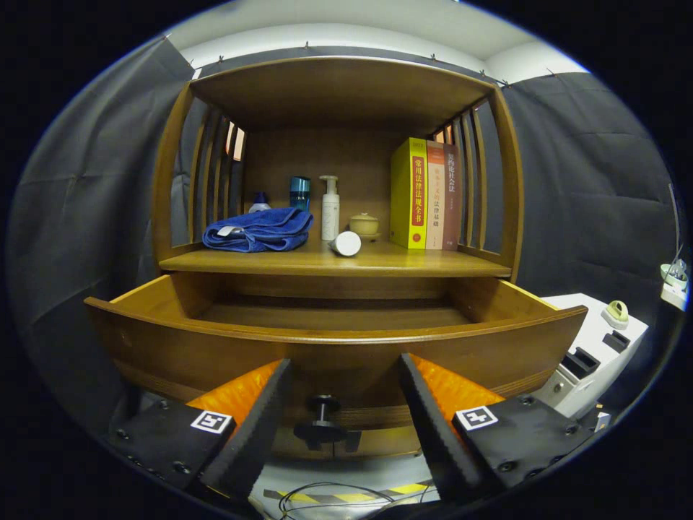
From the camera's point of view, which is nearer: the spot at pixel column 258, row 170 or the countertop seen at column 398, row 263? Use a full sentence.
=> Comparing how far the spot at pixel column 258, row 170 and the countertop seen at column 398, row 263 are from the camera, the nearer is the countertop seen at column 398, row 263.
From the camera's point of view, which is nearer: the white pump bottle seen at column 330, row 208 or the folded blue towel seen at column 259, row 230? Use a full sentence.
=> Comparing how far the white pump bottle seen at column 330, row 208 and the folded blue towel seen at column 259, row 230 are from the camera, the nearer is the folded blue towel.
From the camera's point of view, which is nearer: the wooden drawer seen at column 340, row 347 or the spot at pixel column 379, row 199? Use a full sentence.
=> Comparing how far the wooden drawer seen at column 340, row 347 and the spot at pixel column 379, row 199 are from the camera, the nearer is the wooden drawer seen at column 340, row 347.
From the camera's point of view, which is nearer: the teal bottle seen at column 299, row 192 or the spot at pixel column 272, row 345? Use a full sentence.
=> Comparing how far the teal bottle seen at column 299, row 192 and the spot at pixel column 272, row 345 are from the camera, the nearer is the spot at pixel column 272, row 345.
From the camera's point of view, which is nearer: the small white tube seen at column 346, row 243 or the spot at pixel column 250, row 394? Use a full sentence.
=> Comparing how far the small white tube seen at column 346, row 243 and the spot at pixel column 250, row 394 are from the camera, the nearer is the spot at pixel column 250, row 394.
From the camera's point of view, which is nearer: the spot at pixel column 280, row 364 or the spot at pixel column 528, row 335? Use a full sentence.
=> Comparing how far the spot at pixel column 280, row 364 and the spot at pixel column 528, row 335 are from the camera, the nearer is the spot at pixel column 280, row 364.
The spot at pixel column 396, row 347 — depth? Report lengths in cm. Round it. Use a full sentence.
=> The spot at pixel column 396, row 347 appears at a camera distance of 14 cm.
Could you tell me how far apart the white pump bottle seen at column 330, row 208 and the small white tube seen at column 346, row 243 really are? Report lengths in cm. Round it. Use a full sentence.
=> The straight-line distance between the white pump bottle seen at column 330, row 208 and the small white tube seen at column 346, row 243 is 25 cm.
